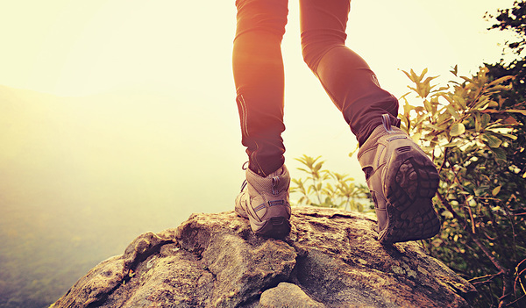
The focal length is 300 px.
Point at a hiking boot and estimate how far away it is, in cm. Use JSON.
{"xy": [400, 184], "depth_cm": 45.1}
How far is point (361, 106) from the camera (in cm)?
51.7
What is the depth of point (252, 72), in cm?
52.9
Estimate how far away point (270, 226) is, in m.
0.560
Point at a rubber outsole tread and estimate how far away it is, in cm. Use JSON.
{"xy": [411, 200], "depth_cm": 46.1}
